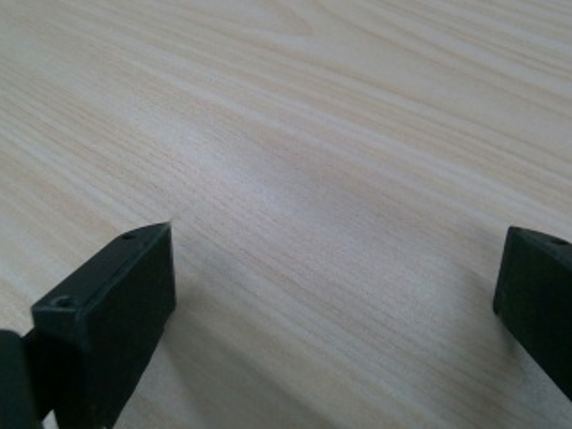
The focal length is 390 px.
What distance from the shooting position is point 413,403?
9.1 centimetres

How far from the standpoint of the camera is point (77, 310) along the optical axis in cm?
5.5

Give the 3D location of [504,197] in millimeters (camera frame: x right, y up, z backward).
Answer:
(67, 5, -116)

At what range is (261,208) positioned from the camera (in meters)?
0.12

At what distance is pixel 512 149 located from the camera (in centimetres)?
12.5

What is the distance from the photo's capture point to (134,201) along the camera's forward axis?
11.9 cm

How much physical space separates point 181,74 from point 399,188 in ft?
0.29

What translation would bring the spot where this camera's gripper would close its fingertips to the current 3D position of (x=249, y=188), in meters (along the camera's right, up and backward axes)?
(-0.023, 0.014, -0.008)

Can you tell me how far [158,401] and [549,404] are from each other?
93 mm

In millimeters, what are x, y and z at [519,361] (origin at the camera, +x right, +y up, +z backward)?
(58, -37, -94)

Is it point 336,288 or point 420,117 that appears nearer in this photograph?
point 336,288

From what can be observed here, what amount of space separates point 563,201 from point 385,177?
0.178 ft

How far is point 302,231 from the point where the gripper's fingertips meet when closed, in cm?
0.7

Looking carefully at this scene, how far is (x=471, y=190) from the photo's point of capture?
0.12 meters

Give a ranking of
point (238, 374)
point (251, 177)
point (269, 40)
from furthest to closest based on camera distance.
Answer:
point (269, 40), point (251, 177), point (238, 374)

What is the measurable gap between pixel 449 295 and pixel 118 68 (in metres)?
0.14

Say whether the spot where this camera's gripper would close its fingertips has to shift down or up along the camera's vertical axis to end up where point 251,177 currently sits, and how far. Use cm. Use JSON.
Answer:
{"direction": "up", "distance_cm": 1.8}

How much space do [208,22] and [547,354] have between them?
0.16 meters

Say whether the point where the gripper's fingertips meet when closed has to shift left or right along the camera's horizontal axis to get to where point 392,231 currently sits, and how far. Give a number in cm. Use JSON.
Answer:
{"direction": "right", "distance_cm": 1.9}

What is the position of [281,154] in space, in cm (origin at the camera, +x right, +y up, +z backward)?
(-0.1, 1.9, -12.6)

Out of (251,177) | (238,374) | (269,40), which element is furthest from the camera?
(269,40)

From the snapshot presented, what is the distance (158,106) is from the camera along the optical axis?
137 mm

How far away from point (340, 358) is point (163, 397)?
0.143ft

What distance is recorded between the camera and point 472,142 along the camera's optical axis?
0.13 metres

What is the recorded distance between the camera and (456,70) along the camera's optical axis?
14.3 centimetres

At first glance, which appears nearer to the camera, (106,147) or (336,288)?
(336,288)

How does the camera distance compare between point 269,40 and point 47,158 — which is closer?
point 47,158
